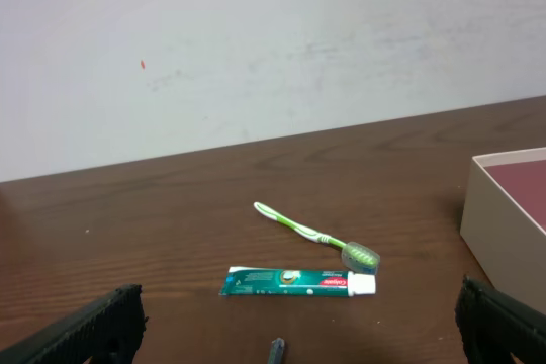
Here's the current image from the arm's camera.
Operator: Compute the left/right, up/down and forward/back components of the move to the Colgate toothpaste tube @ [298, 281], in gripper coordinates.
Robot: right by 0.005 metres, down by 0.140 metres and forward by 0.158 metres
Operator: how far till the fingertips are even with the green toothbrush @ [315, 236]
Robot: ~0.225 metres
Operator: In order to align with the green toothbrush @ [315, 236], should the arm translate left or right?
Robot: right
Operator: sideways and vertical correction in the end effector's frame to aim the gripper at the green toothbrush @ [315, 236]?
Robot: right by 0.024 metres and down by 0.137 metres
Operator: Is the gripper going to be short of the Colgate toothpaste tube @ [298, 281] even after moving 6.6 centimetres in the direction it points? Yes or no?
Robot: yes
